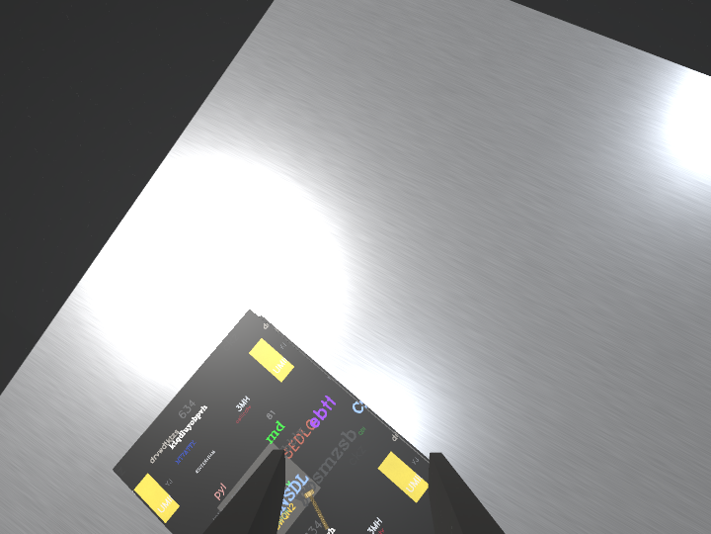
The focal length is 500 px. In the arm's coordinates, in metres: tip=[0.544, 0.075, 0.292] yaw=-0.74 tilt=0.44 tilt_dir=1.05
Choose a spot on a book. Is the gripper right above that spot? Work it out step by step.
Book: at (265, 415)
Spot straight below the gripper: (394, 415)
Gap right in the image: about -0.094 m
Gap up in the image: about -0.002 m
Image right, in the arm's axes = (cos(yaw), sin(yaw)) = (cos(-0.74), sin(-0.74)) = (0.738, -0.674)
Image up, in the arm's axes = (-sin(yaw), cos(yaw)) = (0.674, 0.738)
Move = gap right * image right + gap up * image up = -0.094 * (0.738, -0.674) + (-0.002) * (0.674, 0.738) = (-0.071, 0.062) m
Target = tip + move = (0.544, 0.075) + (-0.071, 0.062) = (0.473, 0.137) m
Length of the move = sqrt((-0.071)^2 + 0.062^2) = 0.094 m
Lined up (within 0.02 m)? 0.094 >= 0.02, so no
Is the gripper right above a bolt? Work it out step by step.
Bolt: at (314, 503)
Spot straight below the gripper: (394, 415)
Gap right in the image: about -0.054 m
Gap up in the image: about -0.058 m
Image right, in the arm's axes = (cos(yaw), sin(yaw)) = (cos(-0.74), sin(-0.74)) = (0.738, -0.674)
Image up, in the arm's axes = (-sin(yaw), cos(yaw)) = (0.674, 0.738)
Move = gap right * image right + gap up * image up = -0.054 * (0.738, -0.674) + (-0.058) * (0.674, 0.738) = (-0.079, -0.006) m
Target = tip + move = (0.544, 0.075) + (-0.079, -0.006) = (0.465, 0.069) m
Length of the move = sqrt((-0.079)^2 + (-0.006)^2) = 0.079 m
Lined up (within 0.02 m)? 0.079 >= 0.02, so no
